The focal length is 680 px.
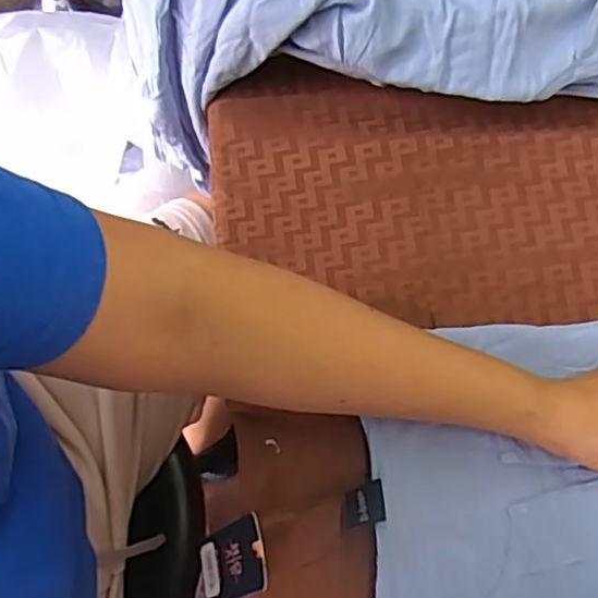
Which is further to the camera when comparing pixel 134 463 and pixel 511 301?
pixel 134 463

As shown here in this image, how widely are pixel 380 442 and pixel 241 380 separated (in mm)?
113

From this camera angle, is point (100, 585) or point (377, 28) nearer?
point (377, 28)

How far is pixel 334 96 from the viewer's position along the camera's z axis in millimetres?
513

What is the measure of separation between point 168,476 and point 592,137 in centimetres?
46.2

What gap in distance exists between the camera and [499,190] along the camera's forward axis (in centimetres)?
48.5

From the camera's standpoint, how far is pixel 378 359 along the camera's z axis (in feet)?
1.206

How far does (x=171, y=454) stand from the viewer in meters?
0.641

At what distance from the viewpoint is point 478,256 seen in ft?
1.562

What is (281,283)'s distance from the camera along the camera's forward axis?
0.358 metres

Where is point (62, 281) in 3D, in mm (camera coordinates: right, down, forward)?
(-100, -8, 300)

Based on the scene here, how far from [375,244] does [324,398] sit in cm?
14.7

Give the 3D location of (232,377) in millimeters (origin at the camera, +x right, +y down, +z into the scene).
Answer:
(-34, 41, 367)

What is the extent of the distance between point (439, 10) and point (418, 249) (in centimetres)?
16.1

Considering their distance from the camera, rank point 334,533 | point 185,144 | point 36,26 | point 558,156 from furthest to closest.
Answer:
point 36,26 > point 185,144 > point 558,156 > point 334,533

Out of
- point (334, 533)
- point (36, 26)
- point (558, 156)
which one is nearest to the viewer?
point (334, 533)

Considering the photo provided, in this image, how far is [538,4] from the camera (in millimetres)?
431

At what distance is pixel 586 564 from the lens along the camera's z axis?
39.2cm

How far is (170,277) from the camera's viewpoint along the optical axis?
337mm

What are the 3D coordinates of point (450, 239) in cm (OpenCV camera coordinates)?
(10.9, -4.3, 48.1)

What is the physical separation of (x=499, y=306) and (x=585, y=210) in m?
0.098

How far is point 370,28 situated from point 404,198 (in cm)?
12.0

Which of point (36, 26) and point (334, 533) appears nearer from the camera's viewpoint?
point (334, 533)
